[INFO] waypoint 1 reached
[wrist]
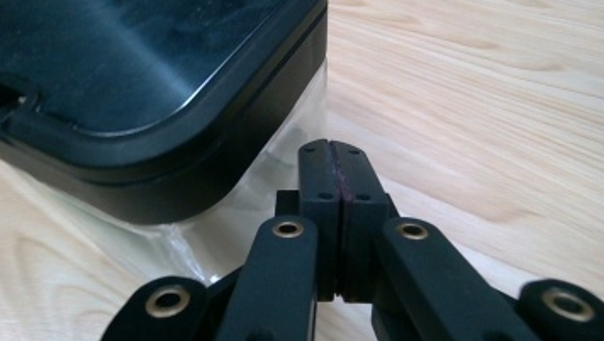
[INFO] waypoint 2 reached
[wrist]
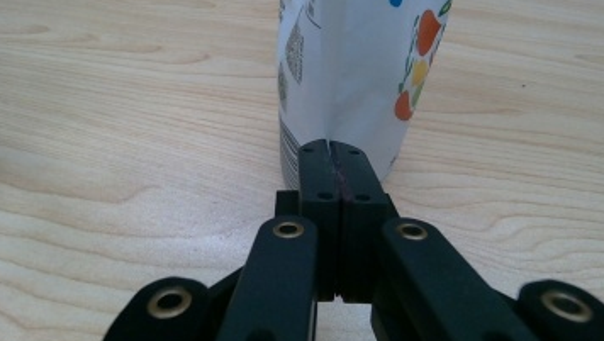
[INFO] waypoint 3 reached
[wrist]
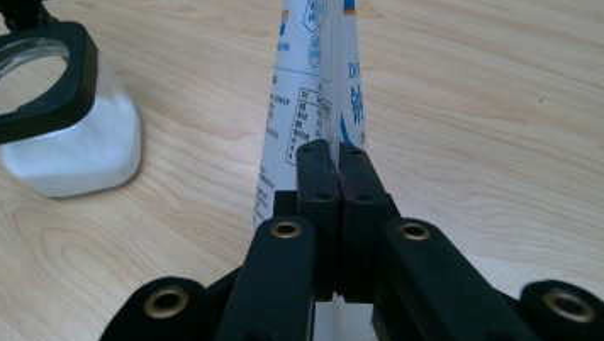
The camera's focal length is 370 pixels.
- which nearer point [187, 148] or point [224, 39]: point [187, 148]
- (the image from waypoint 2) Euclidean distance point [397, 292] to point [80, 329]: 11.6 cm
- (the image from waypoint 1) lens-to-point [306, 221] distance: 7.6 cm
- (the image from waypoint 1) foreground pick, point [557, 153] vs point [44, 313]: point [44, 313]
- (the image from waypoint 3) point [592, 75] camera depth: 26.4 cm
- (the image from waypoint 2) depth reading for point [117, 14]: 24.8 cm
